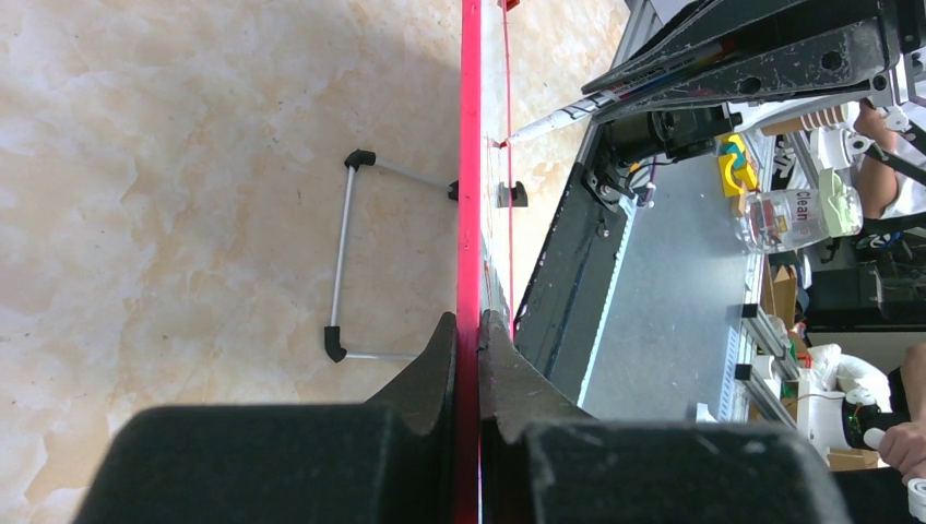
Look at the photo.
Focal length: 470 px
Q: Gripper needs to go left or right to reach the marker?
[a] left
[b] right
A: [b] right
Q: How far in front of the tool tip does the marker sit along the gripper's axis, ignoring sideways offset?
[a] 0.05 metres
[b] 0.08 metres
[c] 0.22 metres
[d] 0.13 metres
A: [d] 0.13 metres
